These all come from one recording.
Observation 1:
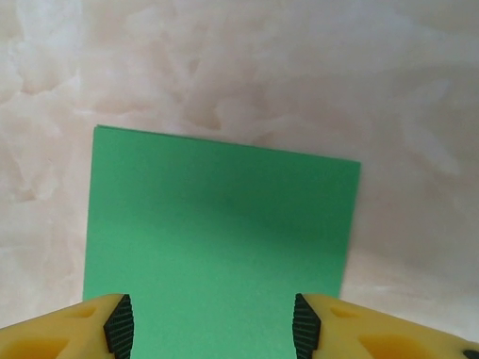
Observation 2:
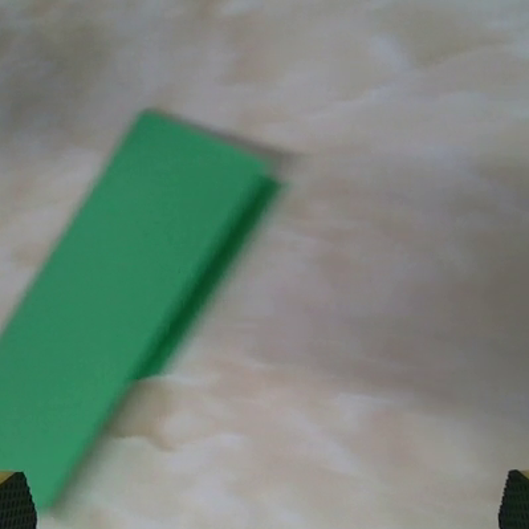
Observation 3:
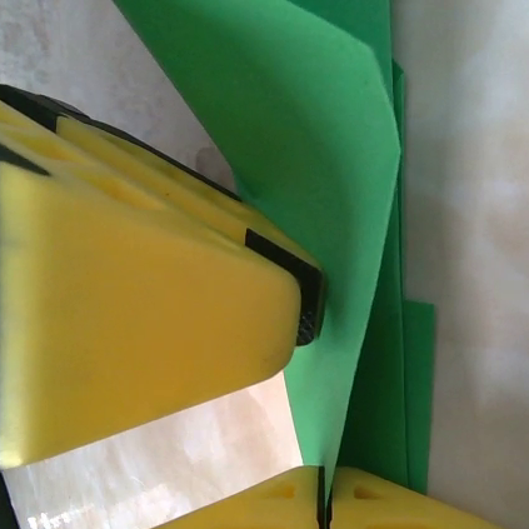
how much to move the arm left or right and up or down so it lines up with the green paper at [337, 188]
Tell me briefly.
0.2 cm to the right and 5.3 cm up.
